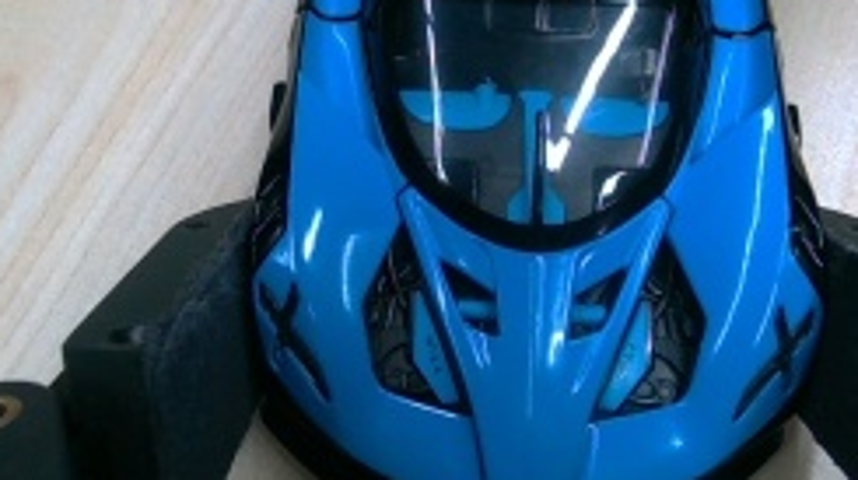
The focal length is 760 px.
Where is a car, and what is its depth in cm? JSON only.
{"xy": [537, 232], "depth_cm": 8.1}
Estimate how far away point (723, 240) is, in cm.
8.0
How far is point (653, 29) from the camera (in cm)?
8.8
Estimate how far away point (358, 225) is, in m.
0.082
